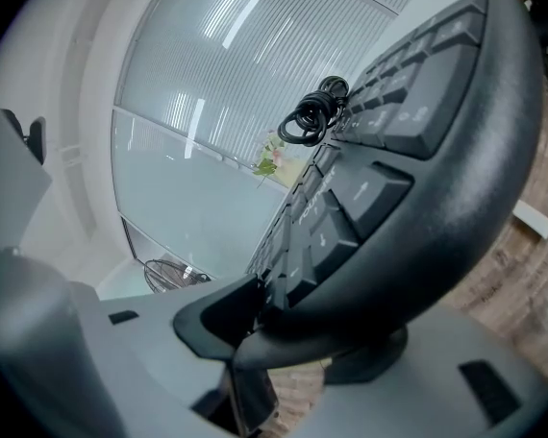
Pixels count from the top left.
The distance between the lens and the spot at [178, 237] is 1.133 meters.
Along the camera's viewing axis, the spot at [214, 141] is 0.668 meters out.
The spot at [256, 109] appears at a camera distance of 0.552 meters.
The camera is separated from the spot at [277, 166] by 0.411 meters.
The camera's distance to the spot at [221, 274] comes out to 1.247 meters.
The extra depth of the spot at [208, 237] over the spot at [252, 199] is 0.246 meters.
